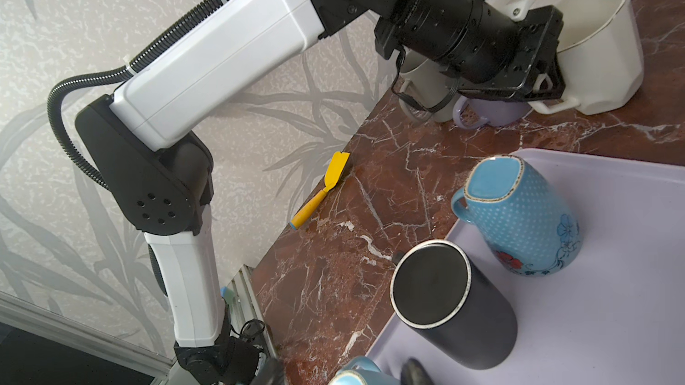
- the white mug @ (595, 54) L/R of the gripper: right
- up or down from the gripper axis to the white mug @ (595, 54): up
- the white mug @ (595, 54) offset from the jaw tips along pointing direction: 26.3 cm
